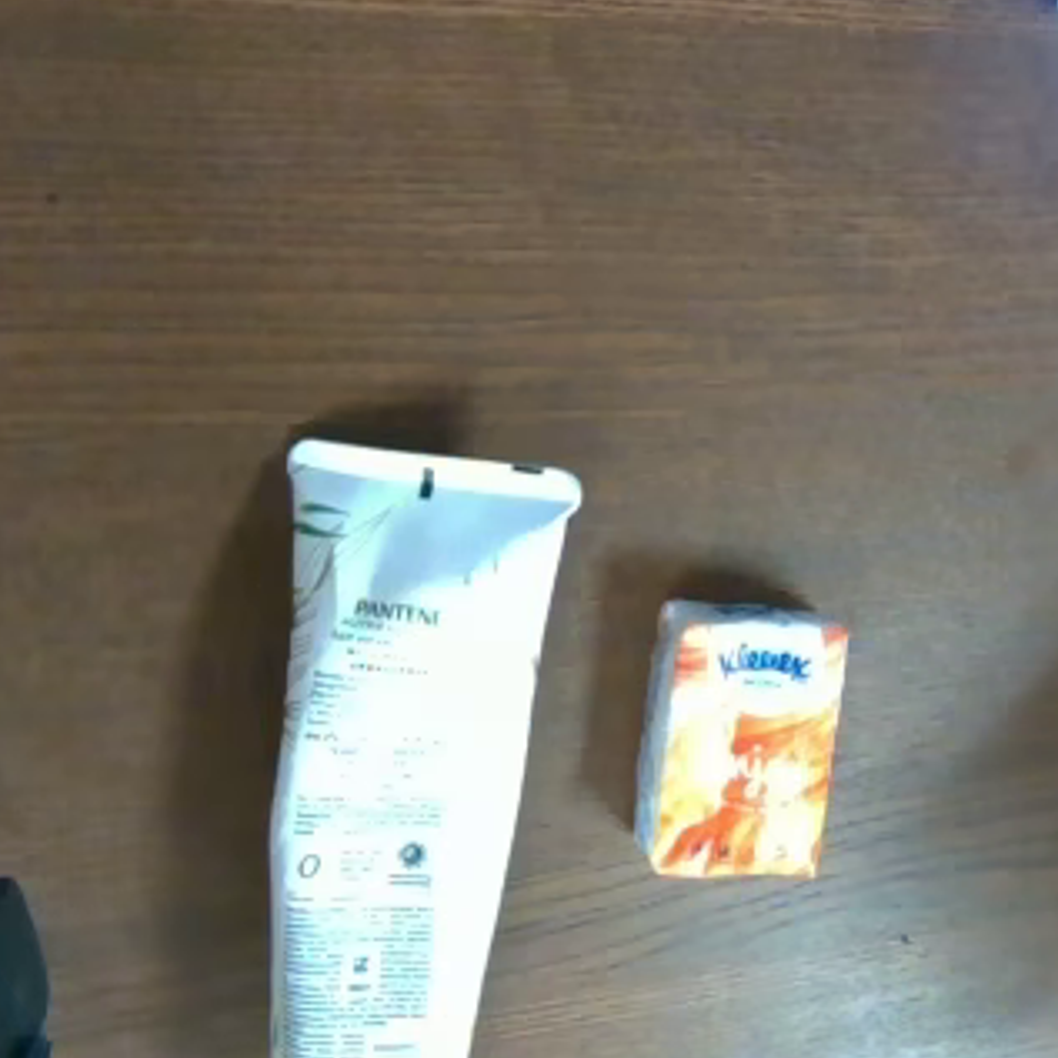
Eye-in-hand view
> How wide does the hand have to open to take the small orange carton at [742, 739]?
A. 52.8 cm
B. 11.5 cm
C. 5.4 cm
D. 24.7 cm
C. 5.4 cm
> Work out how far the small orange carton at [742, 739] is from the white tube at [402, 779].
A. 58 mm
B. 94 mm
B. 94 mm
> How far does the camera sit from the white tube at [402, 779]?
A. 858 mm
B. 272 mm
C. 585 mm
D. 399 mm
B. 272 mm
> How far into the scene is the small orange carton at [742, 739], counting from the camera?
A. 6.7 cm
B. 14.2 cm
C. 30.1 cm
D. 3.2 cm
C. 30.1 cm
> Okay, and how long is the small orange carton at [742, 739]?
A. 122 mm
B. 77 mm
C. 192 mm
B. 77 mm
